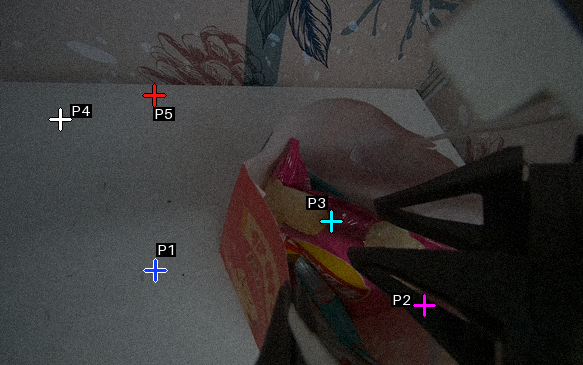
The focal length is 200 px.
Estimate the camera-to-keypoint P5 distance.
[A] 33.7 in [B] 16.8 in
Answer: [B] 16.8 in
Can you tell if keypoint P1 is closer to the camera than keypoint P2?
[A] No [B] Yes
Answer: [A] No
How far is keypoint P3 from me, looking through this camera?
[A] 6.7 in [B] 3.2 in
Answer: [A] 6.7 in
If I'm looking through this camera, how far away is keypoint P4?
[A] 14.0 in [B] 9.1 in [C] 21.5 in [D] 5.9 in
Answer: [A] 14.0 in
